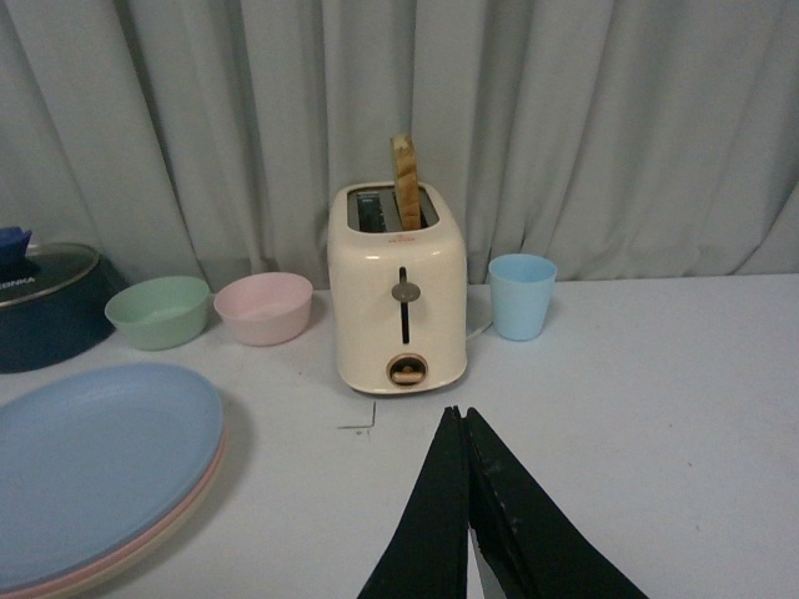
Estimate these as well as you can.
(1) If the sky-blue cup got shoved toward the toaster, would it move to the right from the camera's view?
Solution: no
(2) If the gripper were directly over the sky-blue cup but should be over the toaster, which way should it shift to correct the error, left or right?
Solution: left
